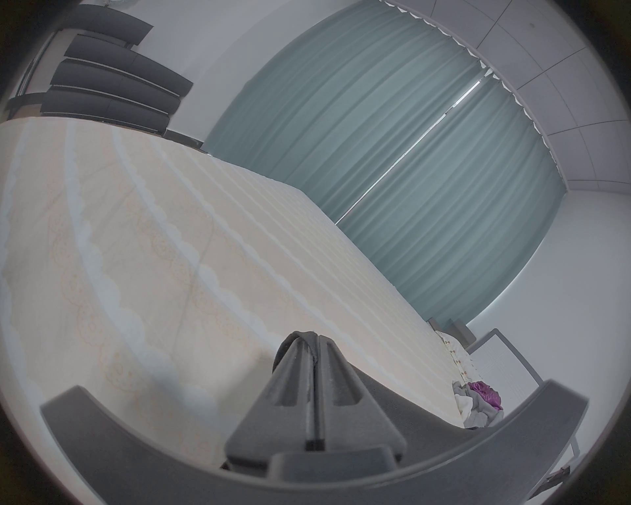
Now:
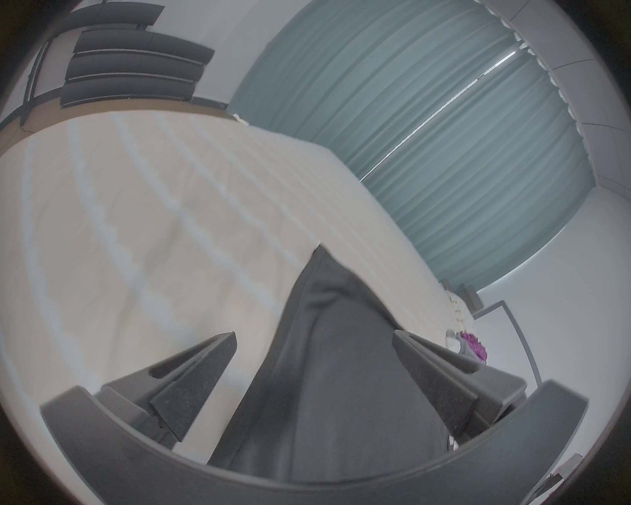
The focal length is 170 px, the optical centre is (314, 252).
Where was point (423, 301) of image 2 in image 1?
[426, 361]
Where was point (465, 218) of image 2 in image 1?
[447, 252]
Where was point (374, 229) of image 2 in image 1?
[360, 280]
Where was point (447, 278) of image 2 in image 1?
[434, 316]
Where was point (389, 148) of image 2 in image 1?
[364, 188]
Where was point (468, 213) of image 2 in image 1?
[449, 247]
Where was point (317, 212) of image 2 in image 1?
[278, 271]
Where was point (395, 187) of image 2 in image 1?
[372, 228]
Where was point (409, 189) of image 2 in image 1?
[387, 229]
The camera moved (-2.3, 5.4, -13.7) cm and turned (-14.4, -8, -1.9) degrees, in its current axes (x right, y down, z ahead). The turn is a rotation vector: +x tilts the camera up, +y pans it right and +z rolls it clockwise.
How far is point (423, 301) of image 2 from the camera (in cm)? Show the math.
Match in image 1: (426, 361)
Lens distortion: too large to triangulate
Depth ≈ 56.0 cm
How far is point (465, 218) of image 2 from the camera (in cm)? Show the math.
Match in image 1: (447, 252)
Lens distortion: too large to triangulate
Depth ≈ 116.7 cm
